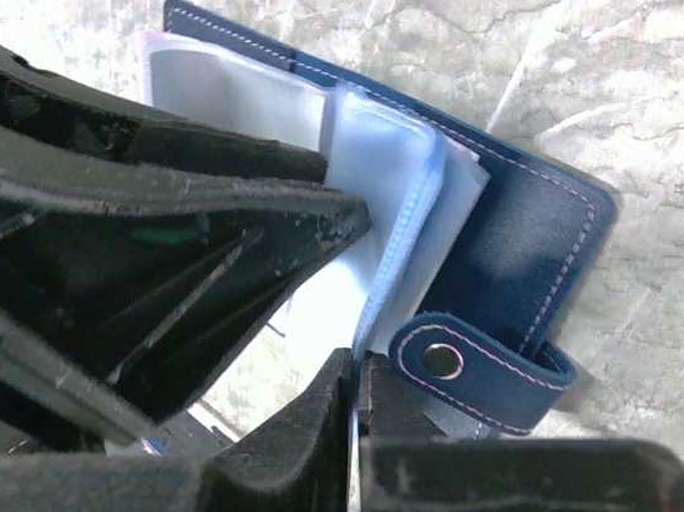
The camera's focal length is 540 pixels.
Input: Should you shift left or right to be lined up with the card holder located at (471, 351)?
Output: Right.
